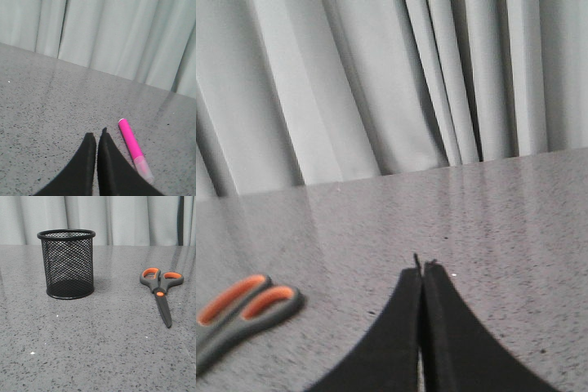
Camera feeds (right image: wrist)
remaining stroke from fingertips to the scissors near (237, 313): 164 mm.
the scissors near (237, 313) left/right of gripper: Left.
